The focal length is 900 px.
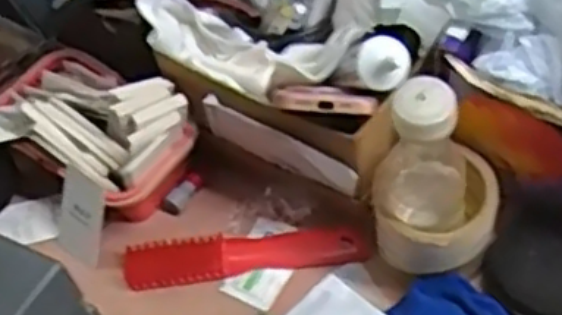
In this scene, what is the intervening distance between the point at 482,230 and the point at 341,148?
11.8 centimetres

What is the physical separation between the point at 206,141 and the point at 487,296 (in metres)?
0.262

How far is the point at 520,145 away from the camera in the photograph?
26.81 inches

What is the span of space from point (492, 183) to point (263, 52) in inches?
8.16

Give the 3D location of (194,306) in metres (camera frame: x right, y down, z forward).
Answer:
(-0.067, 0.117, 0.711)

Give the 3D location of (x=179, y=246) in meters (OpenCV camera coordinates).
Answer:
(-0.079, 0.071, 0.725)

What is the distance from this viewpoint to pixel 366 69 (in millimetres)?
638

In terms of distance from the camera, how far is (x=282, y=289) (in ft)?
2.312

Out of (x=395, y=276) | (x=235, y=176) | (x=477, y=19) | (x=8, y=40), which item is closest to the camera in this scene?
(x=477, y=19)

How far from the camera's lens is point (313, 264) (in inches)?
28.33

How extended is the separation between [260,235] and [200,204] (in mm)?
63

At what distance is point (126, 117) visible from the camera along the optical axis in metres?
0.710

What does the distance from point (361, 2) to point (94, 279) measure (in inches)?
12.74

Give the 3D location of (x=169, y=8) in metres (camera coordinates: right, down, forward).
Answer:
(-0.085, -0.115, 0.721)

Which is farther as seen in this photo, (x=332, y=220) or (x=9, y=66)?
(x=9, y=66)

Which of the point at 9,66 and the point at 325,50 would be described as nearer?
the point at 325,50

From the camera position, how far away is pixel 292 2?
705 mm

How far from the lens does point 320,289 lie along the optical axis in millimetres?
633

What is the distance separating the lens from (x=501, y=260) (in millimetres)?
667

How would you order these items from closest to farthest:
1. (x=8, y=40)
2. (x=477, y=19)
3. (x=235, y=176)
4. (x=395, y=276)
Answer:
(x=477, y=19) < (x=395, y=276) < (x=235, y=176) < (x=8, y=40)

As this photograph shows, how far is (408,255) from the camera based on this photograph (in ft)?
2.153

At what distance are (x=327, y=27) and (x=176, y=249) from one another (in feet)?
0.708

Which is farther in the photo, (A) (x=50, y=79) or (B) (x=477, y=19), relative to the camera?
(A) (x=50, y=79)
